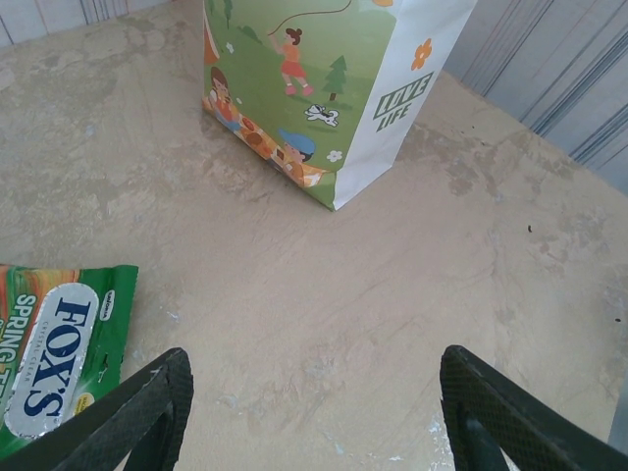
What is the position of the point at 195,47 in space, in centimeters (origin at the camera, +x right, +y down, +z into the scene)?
(-14.7, -23.8, 48.8)

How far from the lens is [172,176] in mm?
373

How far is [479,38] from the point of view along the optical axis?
1.978 feet

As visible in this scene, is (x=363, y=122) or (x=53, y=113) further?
(x=53, y=113)

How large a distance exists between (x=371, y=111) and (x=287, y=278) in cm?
15.8

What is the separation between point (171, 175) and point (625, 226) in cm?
56.4

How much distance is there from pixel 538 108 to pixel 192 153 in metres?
0.542

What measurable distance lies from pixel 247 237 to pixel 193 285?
0.066 metres

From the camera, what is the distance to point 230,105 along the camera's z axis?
0.372m

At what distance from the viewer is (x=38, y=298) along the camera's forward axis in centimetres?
26.1

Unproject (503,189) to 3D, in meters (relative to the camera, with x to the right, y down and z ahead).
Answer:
(0.243, -0.054, 0.476)

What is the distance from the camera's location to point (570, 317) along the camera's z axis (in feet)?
1.289

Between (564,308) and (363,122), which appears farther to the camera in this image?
(564,308)

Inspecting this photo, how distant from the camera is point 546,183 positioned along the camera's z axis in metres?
0.504

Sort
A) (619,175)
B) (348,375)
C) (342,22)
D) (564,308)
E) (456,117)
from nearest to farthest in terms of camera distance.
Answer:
1. (342,22)
2. (348,375)
3. (564,308)
4. (456,117)
5. (619,175)

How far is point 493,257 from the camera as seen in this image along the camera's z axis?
41.2 centimetres

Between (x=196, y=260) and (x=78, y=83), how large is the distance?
0.827 ft

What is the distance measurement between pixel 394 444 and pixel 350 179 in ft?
0.764

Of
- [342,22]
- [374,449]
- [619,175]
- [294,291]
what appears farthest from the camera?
[619,175]

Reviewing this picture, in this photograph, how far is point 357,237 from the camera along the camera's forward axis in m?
0.385

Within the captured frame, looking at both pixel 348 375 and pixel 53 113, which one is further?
pixel 53 113

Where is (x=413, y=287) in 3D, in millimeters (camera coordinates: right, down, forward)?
(100, 52, 369)

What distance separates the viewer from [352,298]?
347mm
